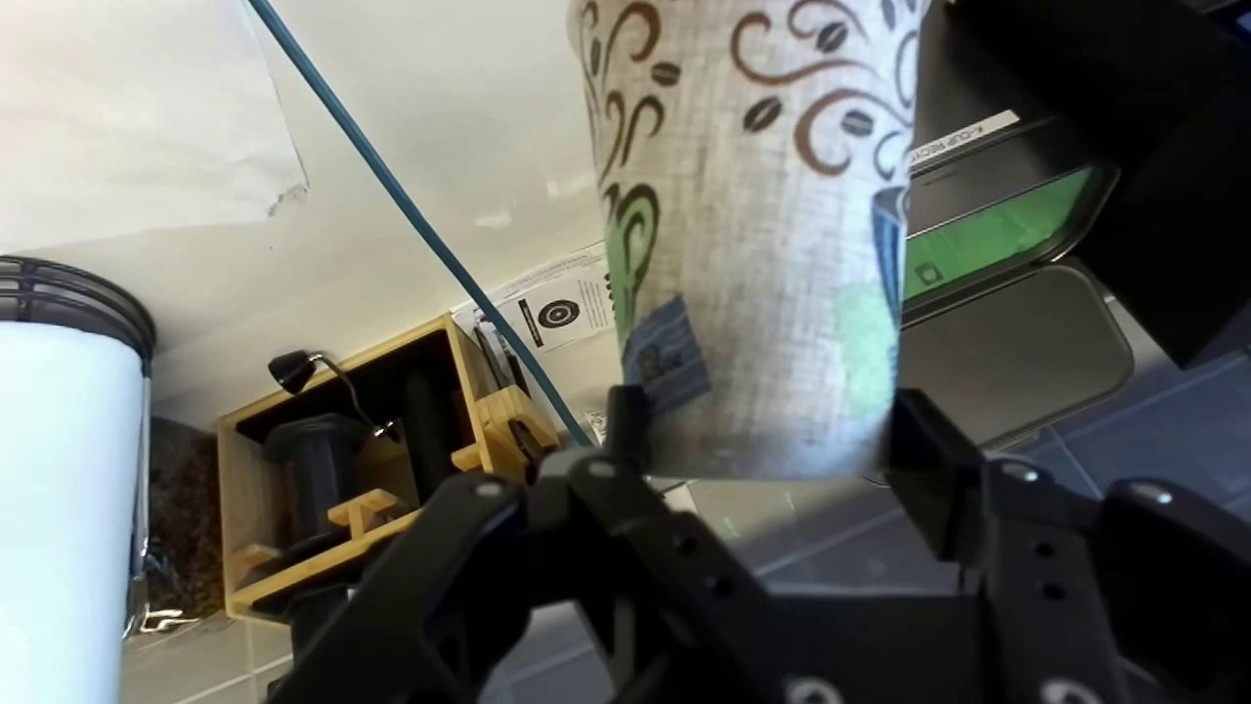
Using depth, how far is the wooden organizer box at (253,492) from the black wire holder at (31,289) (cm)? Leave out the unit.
25.3
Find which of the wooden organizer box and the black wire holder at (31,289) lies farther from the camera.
wooden organizer box
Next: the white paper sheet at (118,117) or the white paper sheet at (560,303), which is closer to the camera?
white paper sheet at (118,117)
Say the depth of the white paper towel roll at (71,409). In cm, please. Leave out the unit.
49.0
